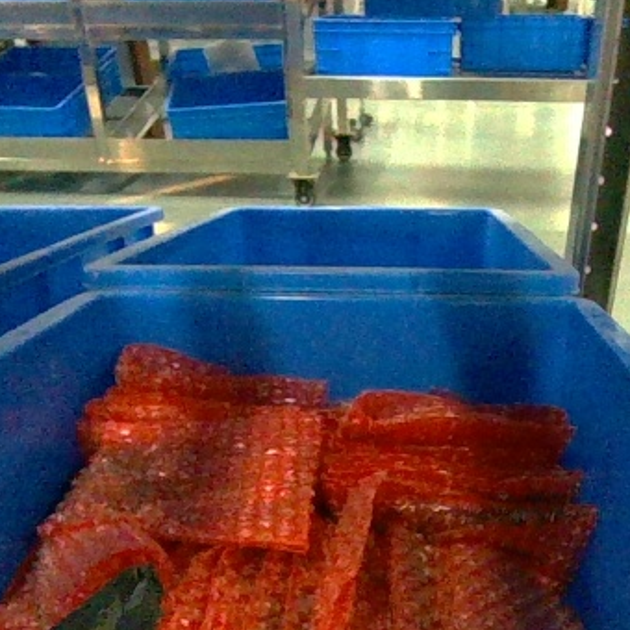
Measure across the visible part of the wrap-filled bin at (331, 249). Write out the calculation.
Physical size ≈ 35.2 cm
Endpoints: (129, 247), (553, 252)
Size in pixels = √((553 − 129)² + (252 − 247)²) = 424 px
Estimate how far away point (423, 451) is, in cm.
43.1
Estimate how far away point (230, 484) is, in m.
0.391
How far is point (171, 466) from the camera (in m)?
0.413
